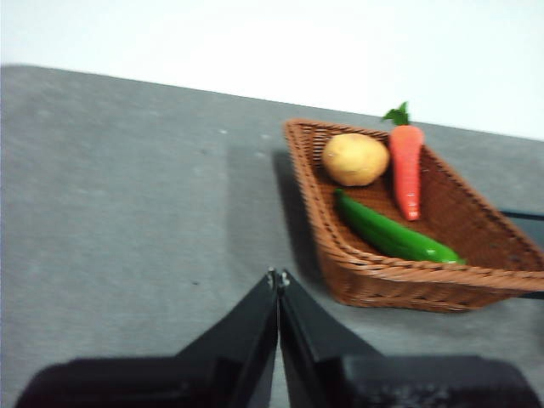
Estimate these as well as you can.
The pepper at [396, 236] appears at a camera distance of 0.342m.
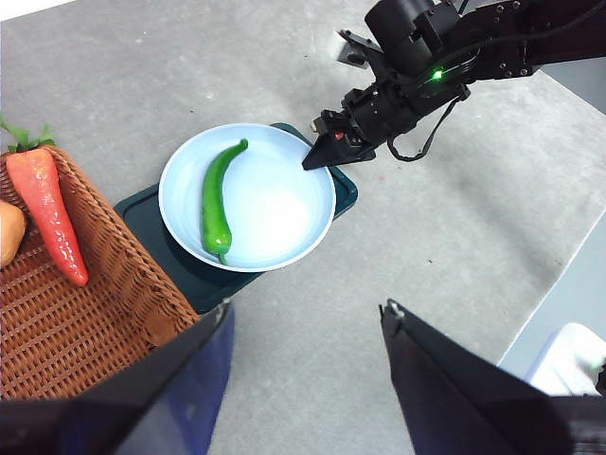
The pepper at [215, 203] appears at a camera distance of 0.474m.
